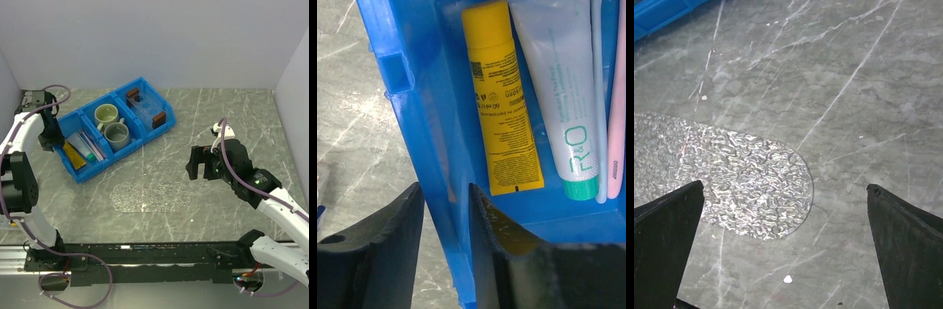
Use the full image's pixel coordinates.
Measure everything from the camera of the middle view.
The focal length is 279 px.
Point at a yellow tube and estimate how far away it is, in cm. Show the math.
Position in the image: (502, 103)
Edge pixels: (476, 101), (522, 94)
Size in pixels = sqrt((522 - 476)^2 + (101 - 94)^2) = 47 px
Real size: about 3.1 cm
Distance = focal length * real size / size in pixels = 279 * 3.1 / 47 = 18.4 cm
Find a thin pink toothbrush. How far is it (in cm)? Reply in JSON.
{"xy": [618, 103], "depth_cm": 20.2}
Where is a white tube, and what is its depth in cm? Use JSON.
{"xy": [561, 84], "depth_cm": 18.5}
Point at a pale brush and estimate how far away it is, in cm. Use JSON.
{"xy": [597, 96], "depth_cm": 19.4}
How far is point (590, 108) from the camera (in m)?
0.192
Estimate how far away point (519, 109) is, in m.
0.190
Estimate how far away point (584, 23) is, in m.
0.174
